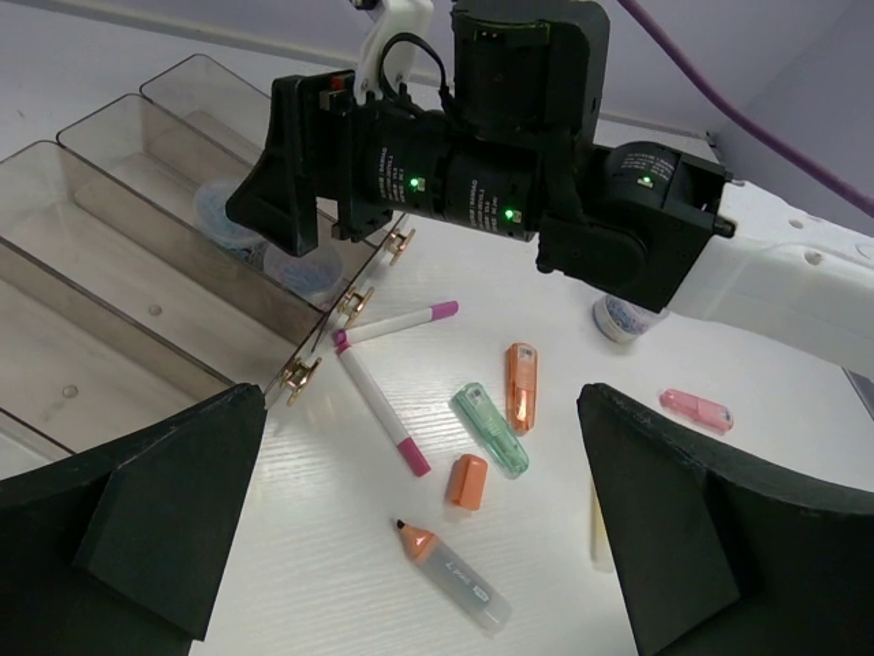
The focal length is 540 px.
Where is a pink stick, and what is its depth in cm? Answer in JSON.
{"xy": [697, 409], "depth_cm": 55.5}
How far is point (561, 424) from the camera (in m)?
0.487
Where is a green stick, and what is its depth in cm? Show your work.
Position in the image: (489, 428)
Opposite edges: (462, 388), (521, 472)
Span in pixels = sqrt((521 - 462)**2 + (472 - 388)**2) = 103 px
Actual span ~ 8.5 cm
Depth = focal length * actual span / span in pixels = 540 * 8.5 / 103 = 44.6 cm
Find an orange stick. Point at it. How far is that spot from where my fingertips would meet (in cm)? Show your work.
Where the fingertips would meet: pixel (419, 394), depth ~ 14.9 cm
Orange stick: pixel (520, 387), depth ~ 47.5 cm
Forward = object depth - fingertip depth = 47.5 - 14.9 = 32.6 cm
Right of the fingertips ~ 7.7 cm
Down from the fingertips ~ 3.0 cm
Distance = sqrt(forward**2 + right**2 + down**2) = sqrt(32.6**2 + 7.7**2 + 3.0**2) = 33.6 cm
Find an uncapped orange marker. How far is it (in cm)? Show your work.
Position in the image: (451, 574)
Opposite edges: (394, 521), (504, 624)
Span in pixels = sqrt((504 - 394)**2 + (624 - 521)**2) = 151 px
Actual span ~ 10.7 cm
Depth = focal length * actual span / span in pixels = 540 * 10.7 / 151 = 38.3 cm
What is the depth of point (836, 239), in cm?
25.2
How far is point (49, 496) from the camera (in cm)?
7.2
